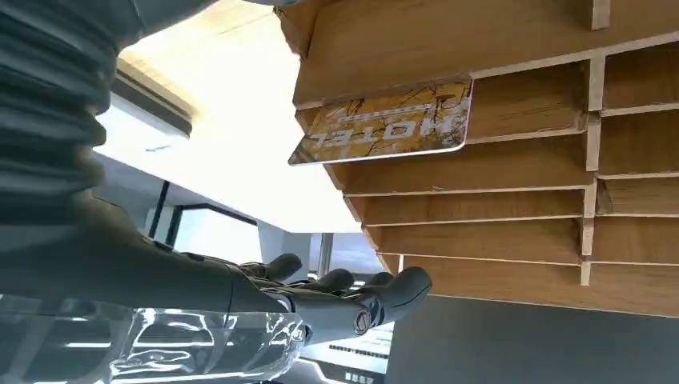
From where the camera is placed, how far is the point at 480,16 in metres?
0.105

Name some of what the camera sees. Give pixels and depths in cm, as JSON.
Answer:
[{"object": "yellow-brown card", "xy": [385, 123], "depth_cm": 10.1}, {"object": "wooden divided rack", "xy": [496, 168], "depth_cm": 13.4}]

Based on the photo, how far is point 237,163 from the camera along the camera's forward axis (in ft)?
1.338

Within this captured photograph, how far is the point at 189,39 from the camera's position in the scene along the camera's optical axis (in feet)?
0.713

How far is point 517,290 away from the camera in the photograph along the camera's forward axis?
176mm

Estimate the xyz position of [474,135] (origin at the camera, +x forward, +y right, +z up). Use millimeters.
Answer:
(118, 46, 20)

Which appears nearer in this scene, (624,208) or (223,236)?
(624,208)

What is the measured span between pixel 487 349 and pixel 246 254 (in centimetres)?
384.9

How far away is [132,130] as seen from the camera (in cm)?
28.7

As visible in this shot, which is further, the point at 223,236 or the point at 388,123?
the point at 223,236

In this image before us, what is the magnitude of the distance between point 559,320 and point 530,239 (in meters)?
0.117

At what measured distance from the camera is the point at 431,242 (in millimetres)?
183

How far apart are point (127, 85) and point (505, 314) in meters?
0.329

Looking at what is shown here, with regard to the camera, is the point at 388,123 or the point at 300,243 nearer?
the point at 388,123

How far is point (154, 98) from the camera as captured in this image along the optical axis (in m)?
0.279

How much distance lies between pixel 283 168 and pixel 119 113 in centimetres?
18.0

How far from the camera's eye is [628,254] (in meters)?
0.139

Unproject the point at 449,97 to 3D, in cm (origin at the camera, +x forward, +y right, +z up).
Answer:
(9.9, 3.2, 2.8)
